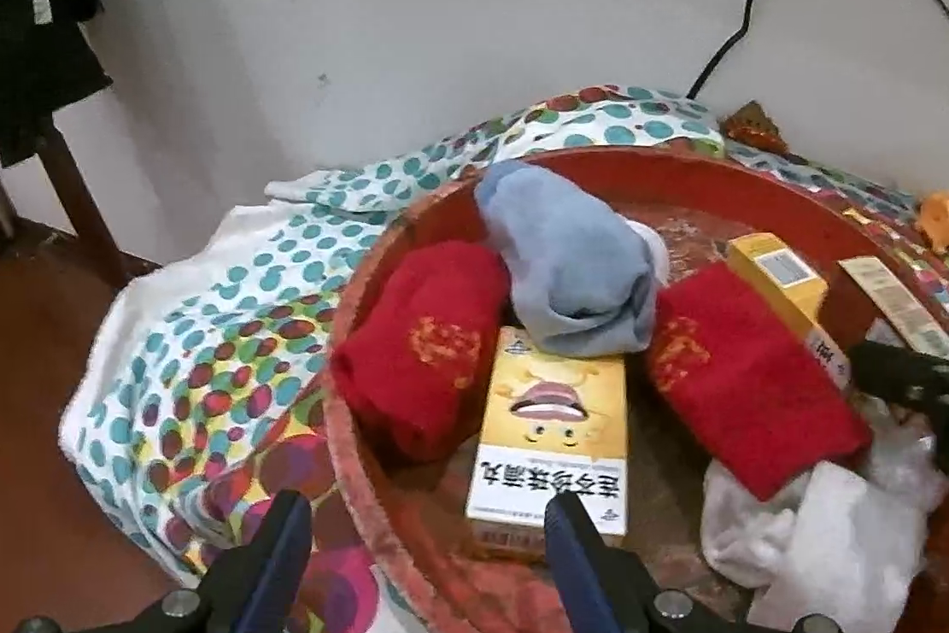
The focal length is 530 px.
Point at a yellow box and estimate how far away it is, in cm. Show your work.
Position in the image: (549, 436)
Endpoints: (480, 430), (628, 436)
Apparent span = √((628 − 480)² + (436 − 430)²) = 148 px
True span ≈ 5.2 cm
Depth = focal length × true span ÷ apparent span = 530 × 5.2 ÷ 148 = 18.6 cm
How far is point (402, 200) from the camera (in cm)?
55.3
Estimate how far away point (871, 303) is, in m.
0.132
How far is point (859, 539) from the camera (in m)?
0.112
